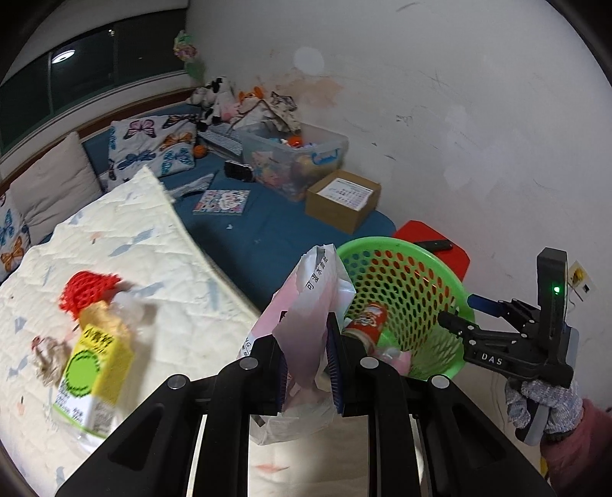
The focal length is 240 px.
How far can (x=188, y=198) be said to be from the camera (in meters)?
0.92

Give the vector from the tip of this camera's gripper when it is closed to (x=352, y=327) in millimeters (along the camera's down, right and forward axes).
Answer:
(93, 90, 297)

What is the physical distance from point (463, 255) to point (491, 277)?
20.7 centimetres

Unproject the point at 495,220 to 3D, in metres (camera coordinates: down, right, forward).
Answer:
(-0.139, 0.668, 0.616)

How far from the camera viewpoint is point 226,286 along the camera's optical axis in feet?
0.88

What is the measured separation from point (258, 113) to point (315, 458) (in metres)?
1.30

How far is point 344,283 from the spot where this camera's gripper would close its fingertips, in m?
0.03

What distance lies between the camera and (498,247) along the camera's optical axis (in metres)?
0.64

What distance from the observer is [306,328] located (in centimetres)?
11.5

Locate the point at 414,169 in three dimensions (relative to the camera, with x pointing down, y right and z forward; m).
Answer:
(-0.339, 0.409, 0.771)

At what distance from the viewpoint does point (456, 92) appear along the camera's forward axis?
0.49 meters

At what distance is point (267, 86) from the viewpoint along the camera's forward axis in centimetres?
103.6

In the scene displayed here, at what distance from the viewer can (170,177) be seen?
1.08 metres

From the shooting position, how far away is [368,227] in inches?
34.28

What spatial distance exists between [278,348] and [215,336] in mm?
167

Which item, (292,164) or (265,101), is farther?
(265,101)

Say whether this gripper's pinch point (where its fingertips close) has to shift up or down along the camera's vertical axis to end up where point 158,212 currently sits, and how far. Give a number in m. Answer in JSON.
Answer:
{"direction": "up", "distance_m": 0.116}

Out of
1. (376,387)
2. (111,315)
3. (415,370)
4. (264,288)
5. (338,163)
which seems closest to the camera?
(376,387)

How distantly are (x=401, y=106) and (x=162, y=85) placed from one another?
2040 mm

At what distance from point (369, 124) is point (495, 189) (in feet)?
1.76

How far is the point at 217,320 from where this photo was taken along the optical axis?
0.24 meters

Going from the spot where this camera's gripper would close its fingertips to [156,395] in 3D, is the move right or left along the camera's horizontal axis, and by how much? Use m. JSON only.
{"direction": "left", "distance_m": 0.045}

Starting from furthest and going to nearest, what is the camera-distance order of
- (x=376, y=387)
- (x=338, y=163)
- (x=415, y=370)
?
(x=338, y=163) → (x=415, y=370) → (x=376, y=387)

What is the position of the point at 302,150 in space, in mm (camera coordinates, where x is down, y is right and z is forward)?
(-388, -10, 766)

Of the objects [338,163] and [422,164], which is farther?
[338,163]

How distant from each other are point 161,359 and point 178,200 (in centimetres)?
89.7

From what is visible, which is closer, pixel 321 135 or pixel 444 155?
pixel 444 155
